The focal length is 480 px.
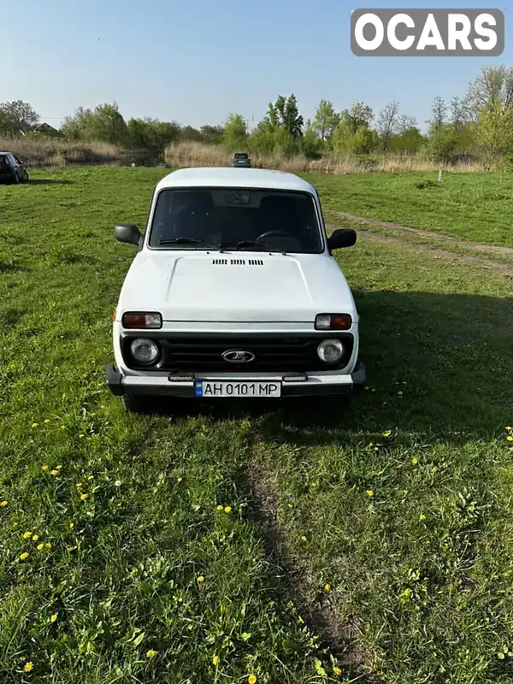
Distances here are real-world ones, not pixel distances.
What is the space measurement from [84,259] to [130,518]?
7090 mm

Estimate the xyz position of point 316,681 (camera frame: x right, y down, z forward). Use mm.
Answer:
(255, 1433, 2025)

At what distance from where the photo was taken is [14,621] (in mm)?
2176

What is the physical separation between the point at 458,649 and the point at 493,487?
4.29 feet

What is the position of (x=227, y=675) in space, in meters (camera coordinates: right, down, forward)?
(-0.12, 1.39, 2.00)

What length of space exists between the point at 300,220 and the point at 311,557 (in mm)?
2903

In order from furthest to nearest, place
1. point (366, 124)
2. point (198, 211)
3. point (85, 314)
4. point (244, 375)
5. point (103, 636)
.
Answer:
point (366, 124)
point (85, 314)
point (198, 211)
point (244, 375)
point (103, 636)

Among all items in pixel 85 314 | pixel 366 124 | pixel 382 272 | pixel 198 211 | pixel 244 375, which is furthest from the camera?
pixel 366 124

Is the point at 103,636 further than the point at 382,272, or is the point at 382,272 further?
the point at 382,272

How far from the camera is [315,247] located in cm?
428

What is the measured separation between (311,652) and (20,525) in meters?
1.74

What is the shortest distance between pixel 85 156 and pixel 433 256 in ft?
114

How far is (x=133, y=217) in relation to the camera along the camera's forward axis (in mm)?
14031

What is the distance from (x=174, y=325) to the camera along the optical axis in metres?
3.21

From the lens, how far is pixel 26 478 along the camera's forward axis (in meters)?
3.11

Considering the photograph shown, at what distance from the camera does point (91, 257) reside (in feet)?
29.8

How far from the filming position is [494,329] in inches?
246

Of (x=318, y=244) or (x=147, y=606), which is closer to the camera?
(x=147, y=606)

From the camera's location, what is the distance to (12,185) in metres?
21.0

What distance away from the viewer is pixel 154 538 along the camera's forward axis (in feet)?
8.80

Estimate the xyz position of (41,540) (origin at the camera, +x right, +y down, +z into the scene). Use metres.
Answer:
(-1.19, 1.10, 2.64)

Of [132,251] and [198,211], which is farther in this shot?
[132,251]

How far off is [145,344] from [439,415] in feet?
8.22
